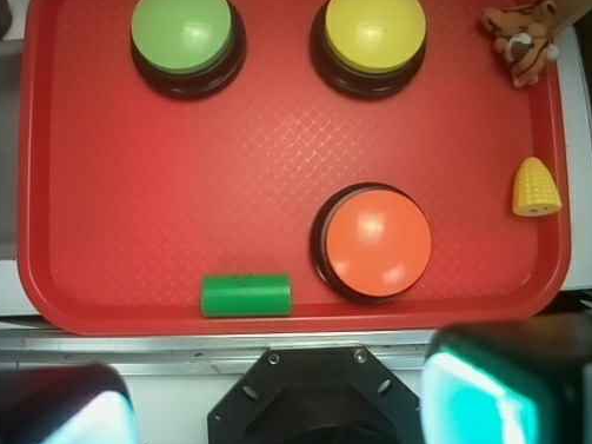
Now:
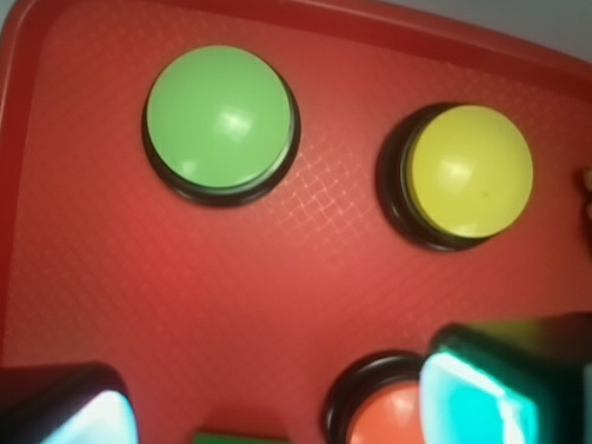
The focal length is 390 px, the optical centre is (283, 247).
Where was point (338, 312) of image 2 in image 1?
[303, 163]
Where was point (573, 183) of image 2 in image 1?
[477, 31]
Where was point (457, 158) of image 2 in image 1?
[358, 14]
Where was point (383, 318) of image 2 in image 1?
[341, 162]
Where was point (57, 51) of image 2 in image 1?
[66, 21]
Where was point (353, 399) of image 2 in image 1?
[325, 219]
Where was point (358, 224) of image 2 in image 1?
[305, 93]
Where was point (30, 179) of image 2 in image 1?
[57, 110]
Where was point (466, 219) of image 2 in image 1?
[376, 54]
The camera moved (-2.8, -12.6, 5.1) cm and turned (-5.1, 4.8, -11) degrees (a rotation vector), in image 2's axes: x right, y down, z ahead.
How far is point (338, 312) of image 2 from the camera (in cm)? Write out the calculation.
Same point in image 1: (303, 163)
Lens distortion: small
Without the rotation = (303, 163) rotated by (5.1, -4.8, 11) degrees = (290, 129)
Disparity in y = 129 - 312 = -183 px
Pixels from centre = 129 - 247 = -118 px
Depth = (focal length × move down - pixels from centre × move ahead) / disparity = (390 × (-12.6) - (-118) × 5.1) / (-183) = (-4914 - (-601.8)) / (-183) = -4312.2 / (-183) = 23.6 cm
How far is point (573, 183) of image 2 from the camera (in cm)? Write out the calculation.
Same point in image 1: (477, 31)
Lens distortion: too large to triangulate
Depth ≈ 24.5 cm
